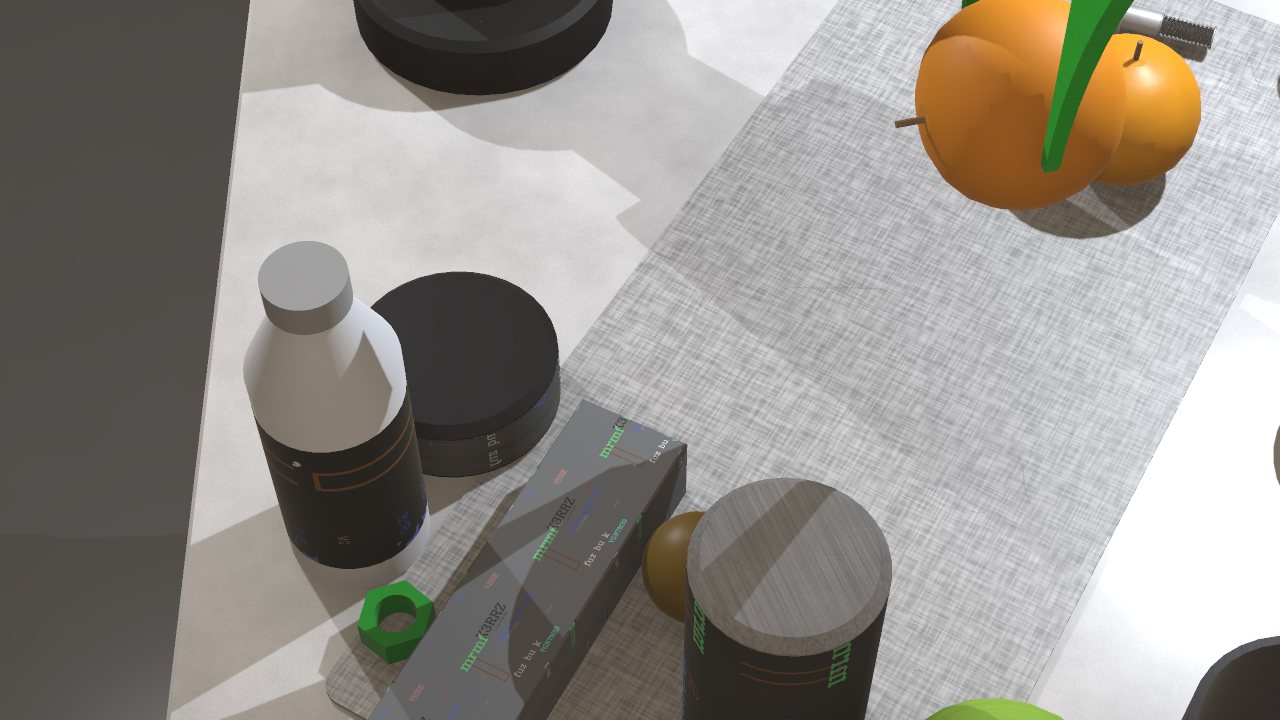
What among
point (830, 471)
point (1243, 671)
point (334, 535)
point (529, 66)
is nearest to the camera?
point (1243, 671)

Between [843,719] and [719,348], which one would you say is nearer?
[843,719]

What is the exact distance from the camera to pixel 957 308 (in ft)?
2.75

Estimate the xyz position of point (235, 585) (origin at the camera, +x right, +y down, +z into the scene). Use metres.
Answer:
(-0.158, 0.088, 0.759)

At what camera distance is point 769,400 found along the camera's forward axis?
2.654 ft

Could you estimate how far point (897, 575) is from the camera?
759 mm

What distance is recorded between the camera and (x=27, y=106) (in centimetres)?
213.3

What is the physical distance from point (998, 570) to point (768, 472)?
3.91 inches

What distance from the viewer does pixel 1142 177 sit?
852 mm

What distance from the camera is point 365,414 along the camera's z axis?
2.205 ft

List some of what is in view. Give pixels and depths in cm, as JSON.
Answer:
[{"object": "bottle", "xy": [335, 422], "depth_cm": 66.8}]

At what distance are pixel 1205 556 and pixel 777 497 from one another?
0.22m

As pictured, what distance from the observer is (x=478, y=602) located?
71.1cm

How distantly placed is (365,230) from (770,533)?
313 mm

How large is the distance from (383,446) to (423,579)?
0.09 m

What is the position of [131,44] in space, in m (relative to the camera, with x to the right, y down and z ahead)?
(-0.572, -0.355, 2.190)

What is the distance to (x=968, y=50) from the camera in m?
0.65

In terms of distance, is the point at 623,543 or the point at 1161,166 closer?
the point at 623,543
